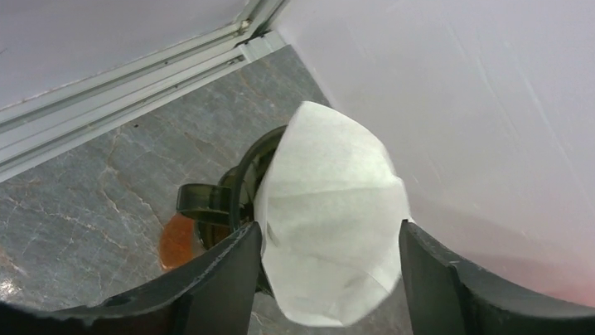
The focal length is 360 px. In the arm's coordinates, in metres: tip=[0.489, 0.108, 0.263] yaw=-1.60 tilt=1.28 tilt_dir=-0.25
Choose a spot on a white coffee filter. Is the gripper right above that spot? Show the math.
White coffee filter: at (330, 212)
Where the gripper would land: (302, 240)
Gap right in the picture ≈ 0.011 m
Gap up in the picture ≈ 0.013 m
Picture right, in the arm's axes = (cos(yaw), sin(yaw)) = (cos(-1.60), sin(-1.60)) = (-0.029, -1.000)
Picture up, in the arm's axes = (-sin(yaw), cos(yaw)) = (1.000, -0.029)
Move = gap right × picture right + gap up × picture up = 0.011 × (-0.029, -1.000) + 0.013 × (1.000, -0.029) = (0.013, -0.011) m
Target = tip + move = (0.489, 0.108) + (0.013, -0.011) = (0.502, 0.097) m
Distance to move = √(0.013² + (-0.011)²) = 0.017 m
Lined up (within 0.02 m)? 0.017 < 0.02, so yes
